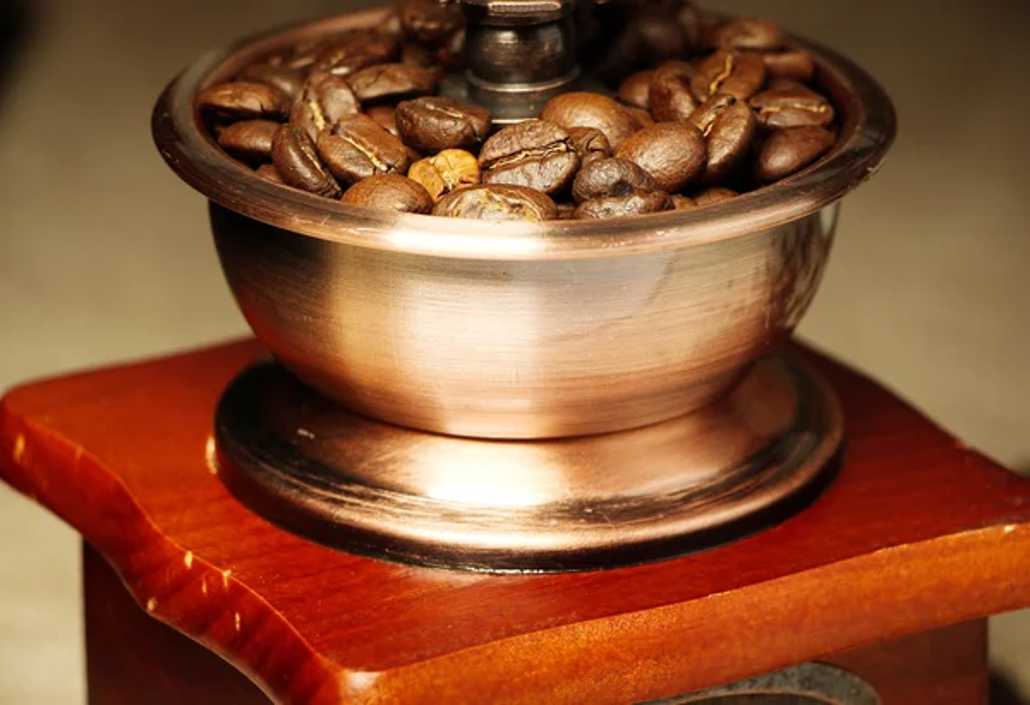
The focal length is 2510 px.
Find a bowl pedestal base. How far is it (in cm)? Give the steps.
Position in the image: (531, 481)
Opposite edges: (222, 476), (835, 465)
Size in pixels = √((835 - 222)² + (476 - 465)²) = 613 px
Physical size ≈ 6.4 cm
Distance from the camera = focal length × physical size / size in pixels = 2510 × 6.4 / 613 = 26.2 cm
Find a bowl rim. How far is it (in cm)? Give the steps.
Position in the image: (512, 235)
Opposite edges: (162, 153), (857, 184)
Size in pixels = √((857 - 162)² + (184 - 153)²) = 696 px
Physical size ≈ 6.8 cm
Distance from the camera = focal length × physical size / size in pixels = 2510 × 6.8 / 696 = 24.5 cm
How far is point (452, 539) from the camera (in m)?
0.254
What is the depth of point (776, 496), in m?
0.264
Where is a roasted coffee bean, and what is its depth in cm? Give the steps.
Position in the image: (496, 203)
Opposite edges: (436, 203), (557, 206)
Size in pixels = √((557 - 436)² + (206 - 203)²) = 121 px
Physical size ≈ 1.2 cm
Distance from the camera = focal length × physical size / size in pixels = 2510 × 1.2 / 121 = 24.9 cm
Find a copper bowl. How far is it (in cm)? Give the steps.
Position in the image: (519, 283)
Opposite edges: (225, 273), (812, 289)
Size in pixels = √((812 - 225)² + (289 - 273)²) = 587 px
Physical size ≈ 5.8 cm
Distance from the camera = focal length × physical size / size in pixels = 2510 × 5.8 / 587 = 24.8 cm
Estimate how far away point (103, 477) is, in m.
0.278
